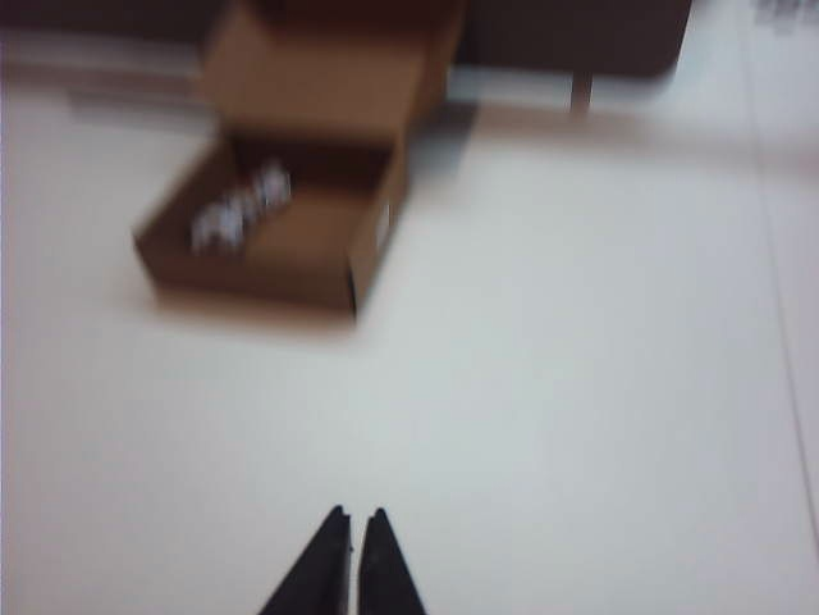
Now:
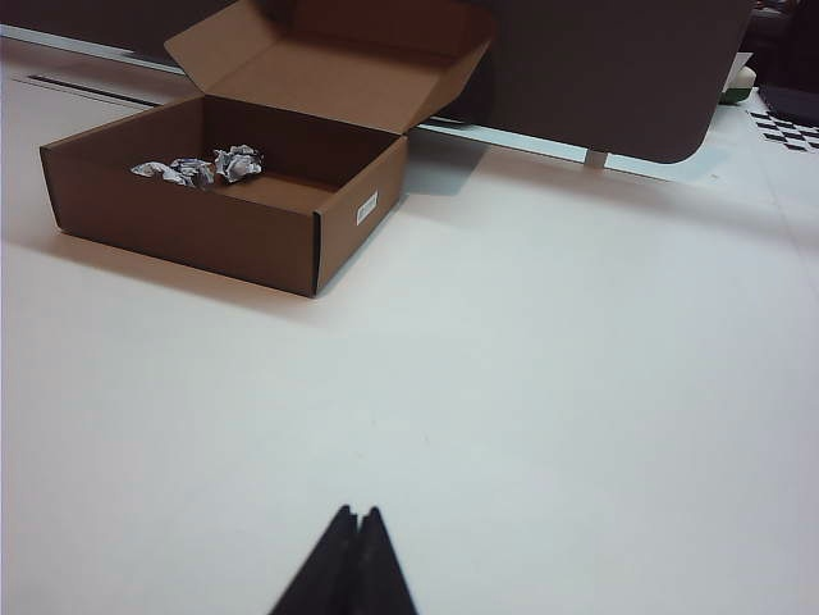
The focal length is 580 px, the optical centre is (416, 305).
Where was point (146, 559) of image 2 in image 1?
[290, 540]
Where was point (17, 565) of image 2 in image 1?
[217, 557]
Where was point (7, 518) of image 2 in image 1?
[201, 528]
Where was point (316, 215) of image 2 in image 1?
[348, 265]
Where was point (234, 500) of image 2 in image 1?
[333, 494]
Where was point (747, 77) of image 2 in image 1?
out of view
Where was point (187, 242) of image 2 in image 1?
[254, 296]
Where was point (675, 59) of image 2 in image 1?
out of view
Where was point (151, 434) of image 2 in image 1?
[271, 456]
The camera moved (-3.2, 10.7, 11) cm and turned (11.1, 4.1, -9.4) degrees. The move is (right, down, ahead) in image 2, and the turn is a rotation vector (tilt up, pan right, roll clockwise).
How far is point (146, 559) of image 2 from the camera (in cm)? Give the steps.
In image 1: (290, 540)
Lens distortion: small
Corrected for the turn = (290, 540) rotated by (-11.1, -4.1, 9.4) degrees = (178, 659)
Disparity in y = 659 − 559 = 100 px
Pixels from centre = 659 − 305 = 354 px
Depth = (focal length × move down − pixels from centre × move ahead) / disparity = (580 × 10.7 − 354 × 11) / 100 = (6206 − 3894) / 100 = 2312 / 100 = 23.1 cm
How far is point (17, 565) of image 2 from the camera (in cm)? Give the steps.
In image 1: (217, 557)
Lens distortion: small
Corrected for the turn = (217, 557) rotated by (-11.1, -4.1, 9.4) degrees = (90, 669)
Disparity in y = 669 − 565 = 104 px
Pixels from centre = 669 − 305 = 364 px
Depth = (focal length × move down − pixels from centre × move ahead) / disparity = (580 × 10.7 − 364 × 11) / 104 = (6206 − 4004) / 104 = 2202 / 104 = 21.2 cm
